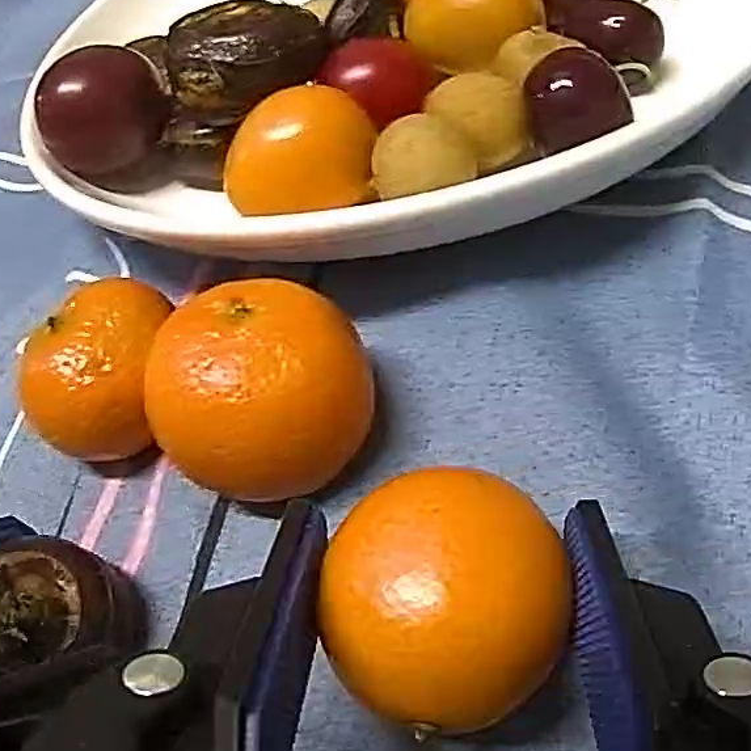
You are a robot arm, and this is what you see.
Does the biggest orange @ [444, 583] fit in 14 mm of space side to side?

no

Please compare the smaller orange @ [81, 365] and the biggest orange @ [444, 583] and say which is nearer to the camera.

Looking at the smaller orange @ [81, 365] and the biggest orange @ [444, 583], what sits nearer the lens is the biggest orange.

